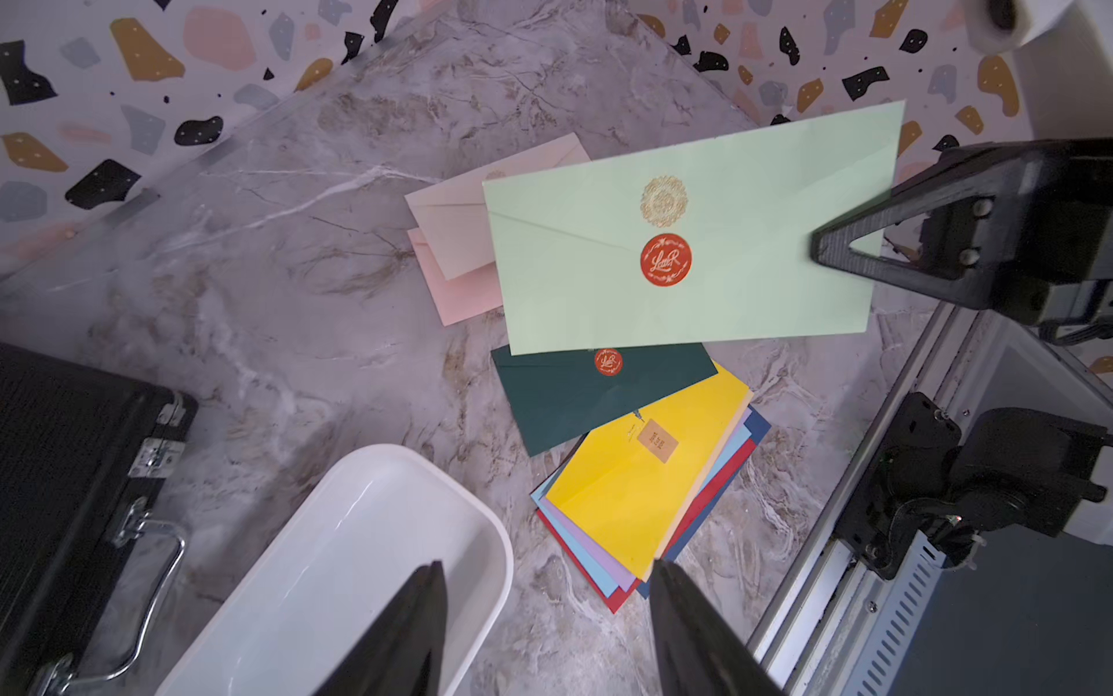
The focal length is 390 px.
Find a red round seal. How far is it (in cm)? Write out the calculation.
Position in the image: (665, 260)
Opposite edges: (640, 260), (692, 260)
Size in pixels = 692 - 640 = 52 px
Actual size: about 3.0 cm
Distance from the camera = focal length * actual size / size in pixels = 390 * 3.0 / 52 = 22.5 cm
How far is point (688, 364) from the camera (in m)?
0.429
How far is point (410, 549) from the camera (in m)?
0.347
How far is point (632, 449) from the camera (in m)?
0.395
